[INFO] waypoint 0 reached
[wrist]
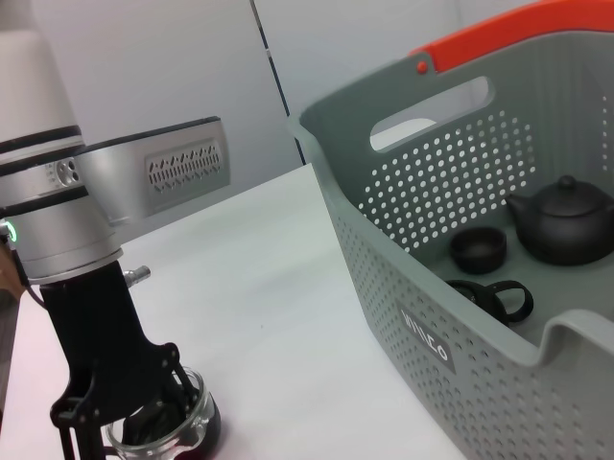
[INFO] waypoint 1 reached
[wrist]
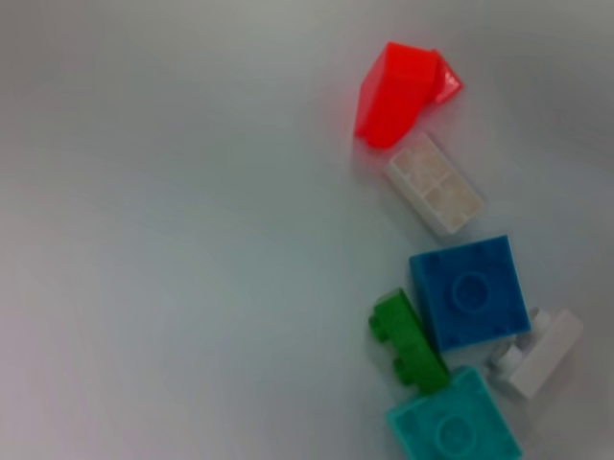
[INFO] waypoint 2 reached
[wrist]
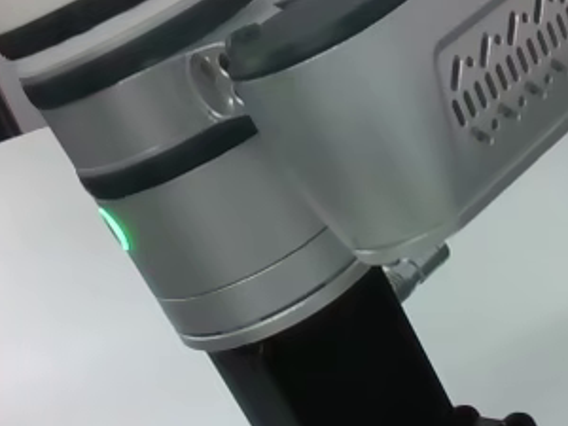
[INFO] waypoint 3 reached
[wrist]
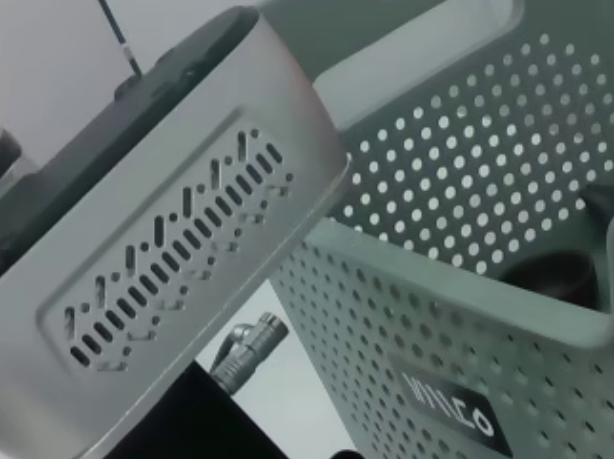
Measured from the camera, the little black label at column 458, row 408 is 324 millimetres away.
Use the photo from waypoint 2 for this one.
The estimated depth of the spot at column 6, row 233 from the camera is 684 millimetres.
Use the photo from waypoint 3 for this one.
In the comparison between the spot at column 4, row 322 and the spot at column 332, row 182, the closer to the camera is the spot at column 4, row 322.
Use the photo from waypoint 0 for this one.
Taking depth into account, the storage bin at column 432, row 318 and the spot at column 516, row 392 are 58 millimetres apart.
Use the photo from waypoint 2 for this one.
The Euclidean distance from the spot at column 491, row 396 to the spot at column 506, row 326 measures 42 millimetres.
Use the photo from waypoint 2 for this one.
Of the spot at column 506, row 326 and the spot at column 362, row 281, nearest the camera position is the spot at column 362, row 281.
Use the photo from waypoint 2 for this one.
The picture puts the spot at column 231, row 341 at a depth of 238 millimetres.
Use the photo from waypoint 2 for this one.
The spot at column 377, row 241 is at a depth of 210 millimetres.
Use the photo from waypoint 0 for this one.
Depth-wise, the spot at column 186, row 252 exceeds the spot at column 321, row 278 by 128 millimetres.
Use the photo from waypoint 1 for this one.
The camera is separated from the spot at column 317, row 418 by 182 millimetres.
